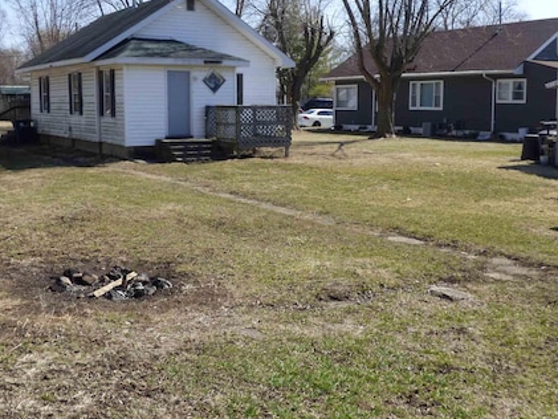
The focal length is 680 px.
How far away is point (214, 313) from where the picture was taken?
17.8 feet

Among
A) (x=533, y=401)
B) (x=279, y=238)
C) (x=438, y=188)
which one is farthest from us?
(x=438, y=188)

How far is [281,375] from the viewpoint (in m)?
4.20

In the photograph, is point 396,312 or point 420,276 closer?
point 396,312

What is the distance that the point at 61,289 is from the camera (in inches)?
240

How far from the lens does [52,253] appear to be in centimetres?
737

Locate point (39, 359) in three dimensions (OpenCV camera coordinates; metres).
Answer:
(-1.54, 0.96, 4.40)

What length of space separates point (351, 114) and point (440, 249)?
94.5 ft

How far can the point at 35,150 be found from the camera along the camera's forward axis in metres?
23.0

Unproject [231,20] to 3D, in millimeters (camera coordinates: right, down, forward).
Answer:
(-1503, -5949, 21048)

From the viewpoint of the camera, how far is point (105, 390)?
3.97 meters

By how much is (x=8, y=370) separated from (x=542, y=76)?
2674 cm

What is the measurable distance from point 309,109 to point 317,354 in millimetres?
42639

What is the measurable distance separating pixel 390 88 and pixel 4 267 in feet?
75.0

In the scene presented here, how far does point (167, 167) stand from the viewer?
16903 millimetres

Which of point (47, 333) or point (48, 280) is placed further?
point (48, 280)

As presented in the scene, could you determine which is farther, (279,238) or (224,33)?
(224,33)

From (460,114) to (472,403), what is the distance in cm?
2821

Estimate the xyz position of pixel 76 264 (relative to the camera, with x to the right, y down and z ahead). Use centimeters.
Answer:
(-208, 56, 696)

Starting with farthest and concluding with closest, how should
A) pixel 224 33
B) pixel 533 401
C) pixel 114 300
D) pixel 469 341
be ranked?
pixel 224 33 > pixel 114 300 > pixel 469 341 > pixel 533 401

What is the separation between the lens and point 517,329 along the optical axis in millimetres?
5133

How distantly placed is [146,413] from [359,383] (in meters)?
1.26

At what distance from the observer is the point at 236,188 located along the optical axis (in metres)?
13.2
